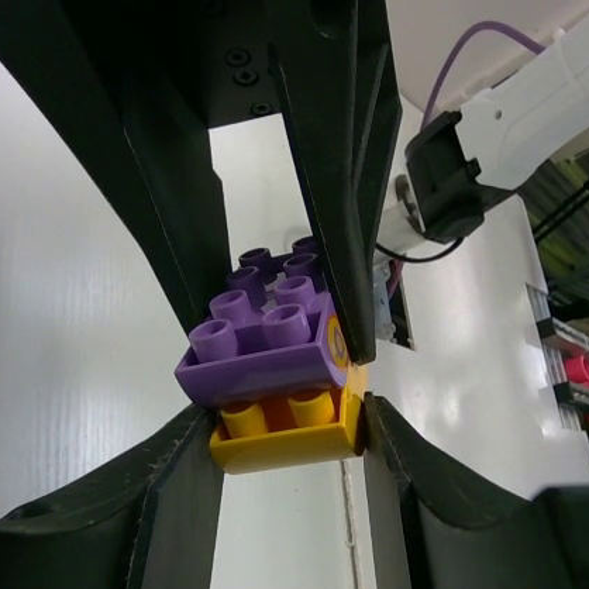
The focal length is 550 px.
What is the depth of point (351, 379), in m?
0.134
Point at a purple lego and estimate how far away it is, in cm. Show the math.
Location: (271, 341)
Edge pixels: (191, 342), (334, 310)
Size in the image = √((334 − 191)² + (342 − 310)²) = 147 px
Actual size ≈ 3.2 cm
Distance = focal length × actual size ÷ size in the image = 550 × 3.2 ÷ 147 = 12.0 cm
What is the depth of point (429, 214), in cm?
46.0
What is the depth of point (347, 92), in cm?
10.7
